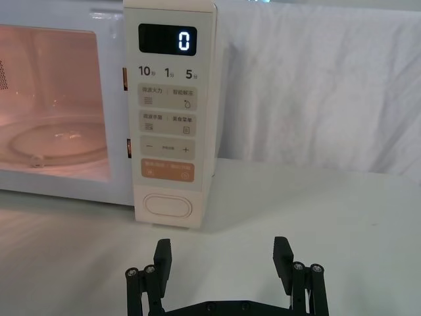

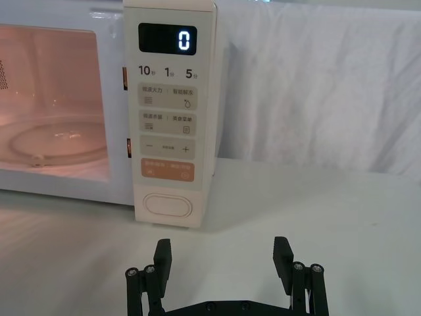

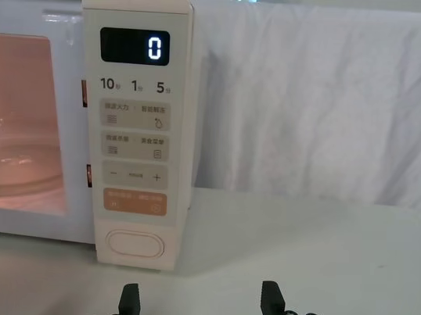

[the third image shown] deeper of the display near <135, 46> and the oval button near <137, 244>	The oval button.
